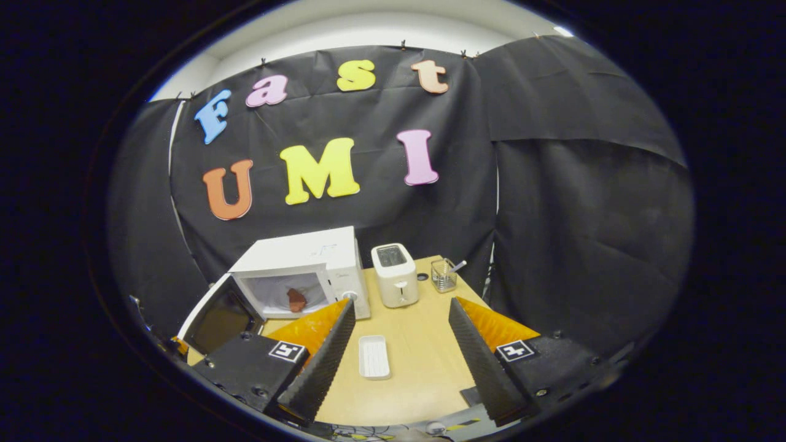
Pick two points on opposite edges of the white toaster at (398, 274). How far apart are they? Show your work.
Actual span ≈ 12.1 cm
Edges: (377, 279), (416, 270)
Span in the image = √((416 - 377)² + (279 - 270)²) = 40 px
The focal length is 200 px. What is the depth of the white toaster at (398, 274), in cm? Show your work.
Distance = focal length · actual span / span in the image = 200 · 12.1 / 40 = 60.5 cm
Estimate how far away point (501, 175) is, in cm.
93.6
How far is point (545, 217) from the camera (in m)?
0.699
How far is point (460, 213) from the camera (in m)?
1.019
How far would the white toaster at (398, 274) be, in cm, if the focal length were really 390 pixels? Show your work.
Distance = focal length · actual span / span in the image = 390 · 12.1 / 40 = 118.0 cm
